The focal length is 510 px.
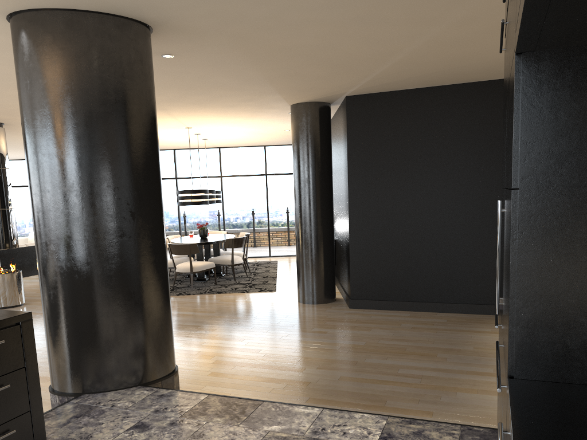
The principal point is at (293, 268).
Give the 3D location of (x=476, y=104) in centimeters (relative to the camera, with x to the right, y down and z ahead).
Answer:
(211, -189, 584)

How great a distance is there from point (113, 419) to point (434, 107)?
16.1ft

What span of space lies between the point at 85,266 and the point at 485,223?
4533 millimetres

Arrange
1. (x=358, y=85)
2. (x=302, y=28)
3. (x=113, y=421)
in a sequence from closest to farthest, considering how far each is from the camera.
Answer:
(x=113, y=421)
(x=302, y=28)
(x=358, y=85)

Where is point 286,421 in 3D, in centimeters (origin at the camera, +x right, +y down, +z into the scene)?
(-4, 90, 295)

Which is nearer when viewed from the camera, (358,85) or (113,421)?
(113,421)

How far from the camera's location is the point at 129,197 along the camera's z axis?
3462mm

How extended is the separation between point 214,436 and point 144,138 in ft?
6.75

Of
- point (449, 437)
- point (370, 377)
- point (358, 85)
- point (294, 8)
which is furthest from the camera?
point (358, 85)

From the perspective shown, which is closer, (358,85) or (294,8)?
(294,8)

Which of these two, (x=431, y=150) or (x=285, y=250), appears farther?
(x=285, y=250)

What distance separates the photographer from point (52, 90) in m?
3.22

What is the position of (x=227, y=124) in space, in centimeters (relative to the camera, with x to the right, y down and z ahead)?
(-110, -241, 842)

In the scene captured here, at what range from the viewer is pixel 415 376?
4.19 metres

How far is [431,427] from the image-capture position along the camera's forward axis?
9.23 ft

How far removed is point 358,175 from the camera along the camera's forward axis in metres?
6.45

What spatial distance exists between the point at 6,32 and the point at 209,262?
543 cm

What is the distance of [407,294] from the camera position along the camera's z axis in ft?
21.2

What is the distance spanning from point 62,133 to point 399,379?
308 centimetres

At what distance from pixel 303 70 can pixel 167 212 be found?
8.21 meters

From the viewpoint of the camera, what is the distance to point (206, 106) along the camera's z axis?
6.71 metres

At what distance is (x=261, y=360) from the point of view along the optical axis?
476cm

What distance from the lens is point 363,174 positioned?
6427 mm
